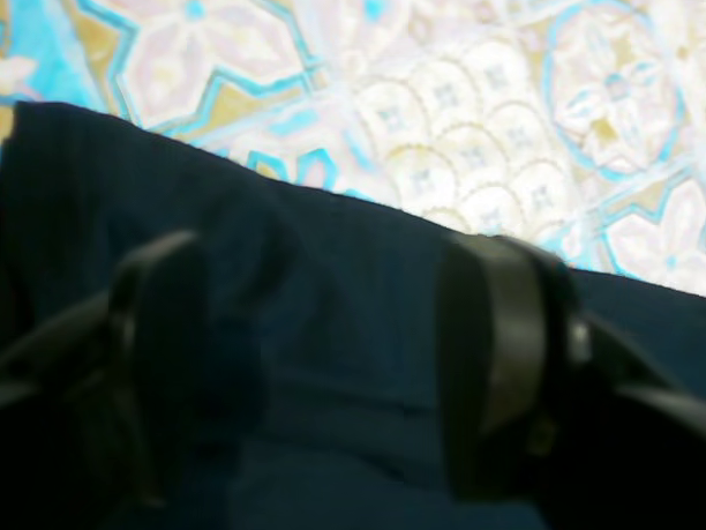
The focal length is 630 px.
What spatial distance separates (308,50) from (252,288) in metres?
0.096

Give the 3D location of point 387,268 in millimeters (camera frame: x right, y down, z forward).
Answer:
(13, 2, 241)

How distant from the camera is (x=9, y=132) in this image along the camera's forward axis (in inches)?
7.93

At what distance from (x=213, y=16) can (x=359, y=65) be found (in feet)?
0.192

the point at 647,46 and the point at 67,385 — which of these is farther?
the point at 647,46

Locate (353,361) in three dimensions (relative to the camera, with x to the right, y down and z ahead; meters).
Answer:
(0.000, 0.036, 0.231)

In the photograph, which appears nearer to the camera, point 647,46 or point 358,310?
point 358,310

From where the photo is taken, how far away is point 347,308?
0.758ft

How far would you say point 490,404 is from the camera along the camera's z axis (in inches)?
3.42

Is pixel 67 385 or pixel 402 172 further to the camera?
pixel 402 172

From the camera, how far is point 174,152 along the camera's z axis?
216 millimetres

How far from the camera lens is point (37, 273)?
195 mm

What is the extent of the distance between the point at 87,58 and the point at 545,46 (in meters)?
0.196

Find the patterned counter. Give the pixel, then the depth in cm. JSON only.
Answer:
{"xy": [399, 32], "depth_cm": 26.5}

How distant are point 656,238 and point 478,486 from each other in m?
0.260

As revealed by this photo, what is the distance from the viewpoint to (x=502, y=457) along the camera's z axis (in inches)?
3.57

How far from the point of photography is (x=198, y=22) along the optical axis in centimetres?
23.1

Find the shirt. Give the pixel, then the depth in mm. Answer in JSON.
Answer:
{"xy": [331, 470], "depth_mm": 226}

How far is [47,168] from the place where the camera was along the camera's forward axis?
200 mm
